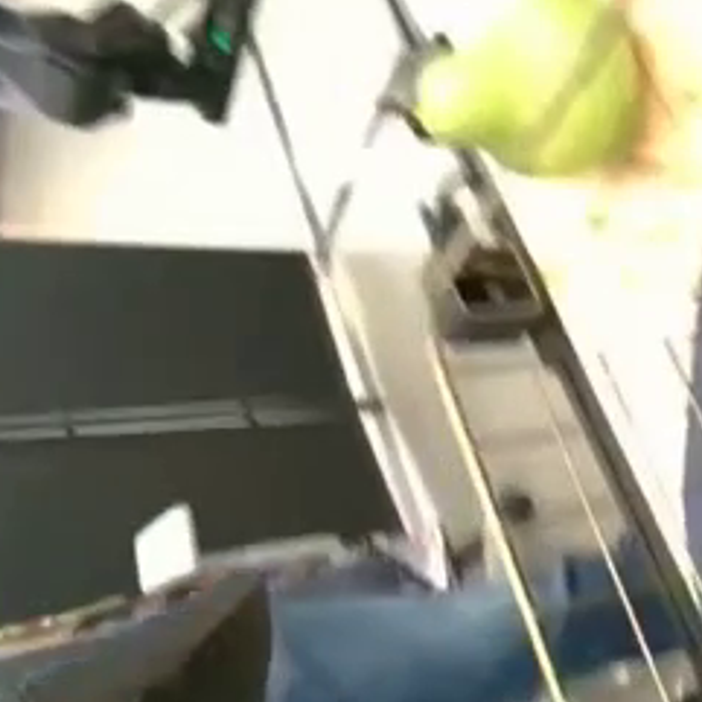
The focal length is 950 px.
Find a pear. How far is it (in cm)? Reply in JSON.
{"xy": [531, 94], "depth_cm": 37.0}
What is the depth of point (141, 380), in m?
2.262
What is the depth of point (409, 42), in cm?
55.9
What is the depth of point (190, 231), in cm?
381.8
